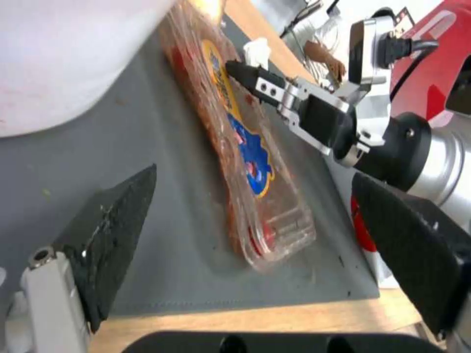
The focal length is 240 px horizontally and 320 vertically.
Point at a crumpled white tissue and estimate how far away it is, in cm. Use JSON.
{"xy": [257, 49], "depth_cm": 38.0}
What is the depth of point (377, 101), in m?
0.208
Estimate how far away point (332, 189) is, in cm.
43.7
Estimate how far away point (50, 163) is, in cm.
12.4
